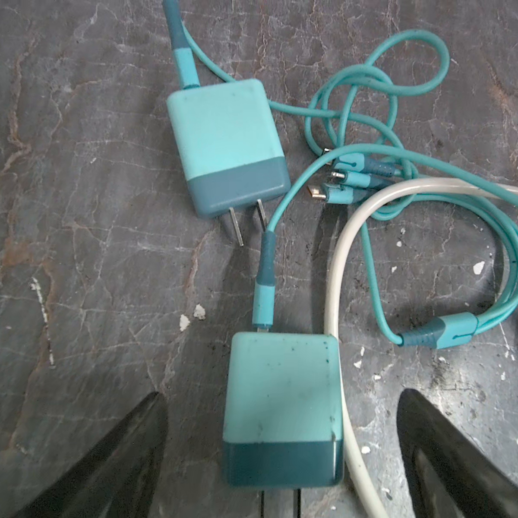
[request] How much space is there between your fingertips and the teal charger plug at (282, 403) in meters?
[reply] 0.007 metres.
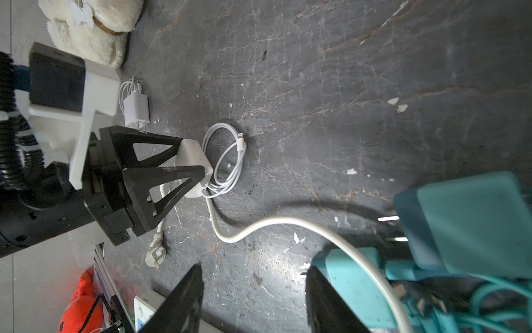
[request] How much space is there between your fingertips and the teal charger at (475, 222) in meters?
[reply] 0.107 metres.
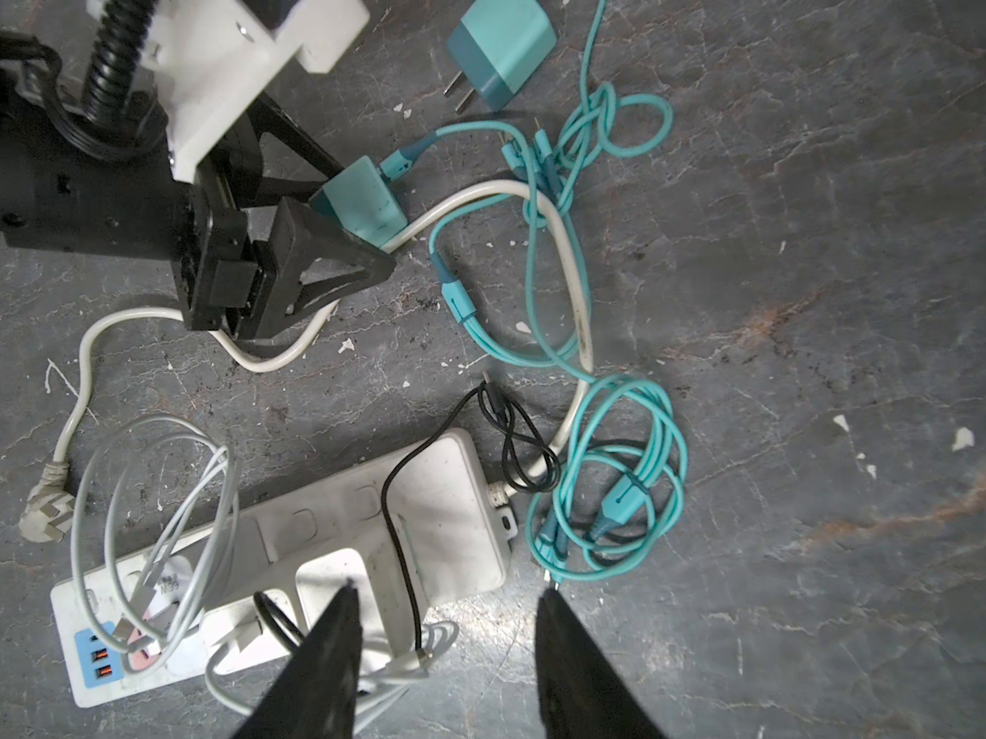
[request] How much space is there between your fingertips and the white power strip at (445, 512) in meters?
[reply] 0.125 metres.
